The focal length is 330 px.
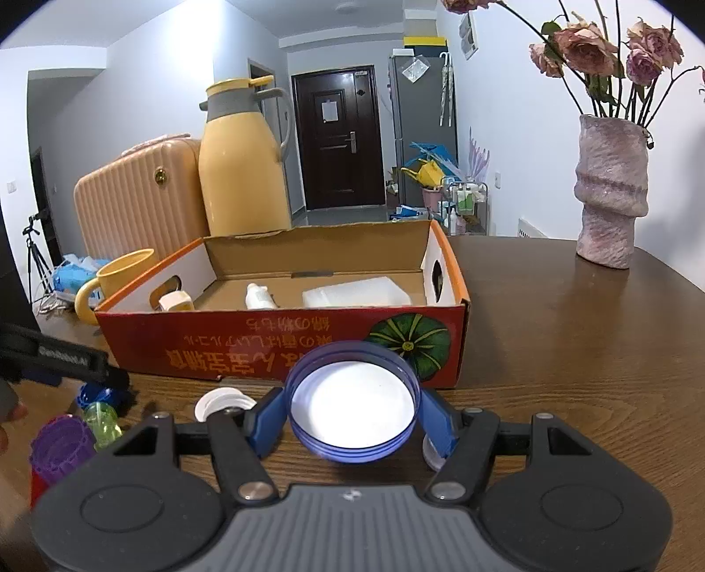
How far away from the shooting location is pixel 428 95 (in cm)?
235.2

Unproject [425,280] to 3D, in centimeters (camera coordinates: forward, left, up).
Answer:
(37.8, -8.4, 4.4)

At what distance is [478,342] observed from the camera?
279 millimetres

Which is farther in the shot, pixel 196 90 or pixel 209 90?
pixel 196 90

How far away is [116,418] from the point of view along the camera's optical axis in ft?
0.722

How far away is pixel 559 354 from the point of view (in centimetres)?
24.9

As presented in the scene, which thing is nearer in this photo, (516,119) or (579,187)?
(579,187)

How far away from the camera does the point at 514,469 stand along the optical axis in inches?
6.30

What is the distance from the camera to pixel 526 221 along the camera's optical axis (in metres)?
1.245

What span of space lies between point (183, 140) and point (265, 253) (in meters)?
0.270

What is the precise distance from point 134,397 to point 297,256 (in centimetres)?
27.5

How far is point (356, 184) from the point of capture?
4406mm

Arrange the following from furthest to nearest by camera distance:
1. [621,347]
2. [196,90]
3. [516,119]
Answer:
[196,90] → [516,119] → [621,347]

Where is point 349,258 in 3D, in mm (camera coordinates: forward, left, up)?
(425, 6, 78)

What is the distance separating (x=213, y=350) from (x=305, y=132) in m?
4.767

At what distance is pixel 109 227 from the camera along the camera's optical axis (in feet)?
1.573

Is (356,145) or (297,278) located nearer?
(297,278)

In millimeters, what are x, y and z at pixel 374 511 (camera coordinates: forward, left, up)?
(51, -4, -34)

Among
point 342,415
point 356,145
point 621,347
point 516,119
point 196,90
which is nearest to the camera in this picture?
point 342,415

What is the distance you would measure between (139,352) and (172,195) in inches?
12.48

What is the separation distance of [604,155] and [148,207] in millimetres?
733

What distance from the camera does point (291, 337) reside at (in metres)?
0.221

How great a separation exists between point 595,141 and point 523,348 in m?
0.366
